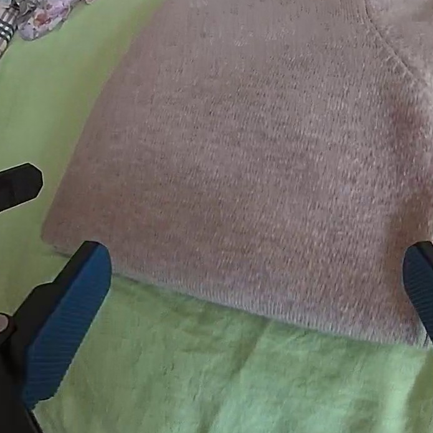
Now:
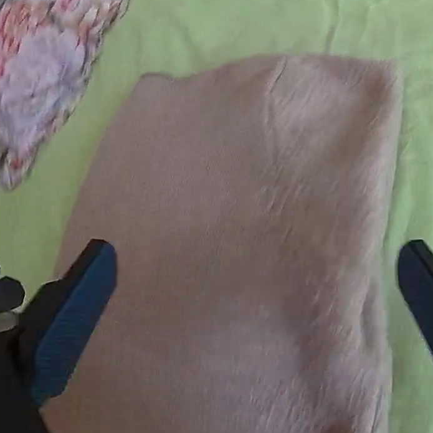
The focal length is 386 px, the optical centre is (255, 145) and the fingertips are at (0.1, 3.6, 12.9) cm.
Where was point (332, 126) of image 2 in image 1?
[409, 7]
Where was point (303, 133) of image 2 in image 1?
[388, 3]
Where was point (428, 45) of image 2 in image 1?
out of view
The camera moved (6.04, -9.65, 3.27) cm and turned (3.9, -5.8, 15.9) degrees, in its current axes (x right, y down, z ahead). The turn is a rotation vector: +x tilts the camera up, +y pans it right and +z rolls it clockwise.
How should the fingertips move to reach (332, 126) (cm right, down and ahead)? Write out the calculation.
Same point in image 1: (409, 7)
Lens distortion: too large to triangulate
Depth by eye ≈ 21.0 cm
Right of the camera = (x - centre x) * depth / focal length = (332 - 255) * 21.0 / 386 = 4.2 cm
Down from the camera = (y - centre y) * depth / focal length = (126 - 145) * 21.0 / 386 = -1.0 cm
From the fingertips = (right, down, depth) - fingertips = (4.2, -1.0, 21.0) - (0.1, 3.6, 12.9) = (4.1, -4.6, 8.1) cm
Would closing now pinch that exact spot? no
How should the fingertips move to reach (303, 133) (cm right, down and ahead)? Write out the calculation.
Same point in image 1: (388, 3)
Lens distortion: too large to triangulate
Depth by eye ≈ 21.2 cm
Right of the camera = (x - centre x) * depth / focal length = (303 - 255) * 21.2 / 386 = 2.6 cm
Down from the camera = (y - centre y) * depth / focal length = (133 - 145) * 21.2 / 386 = -0.7 cm
From the fingertips = (right, down, depth) - fingertips = (2.6, -0.7, 21.2) - (0.1, 3.6, 12.9) = (2.5, -4.3, 8.3) cm
Would closing now pinch that exact spot? no
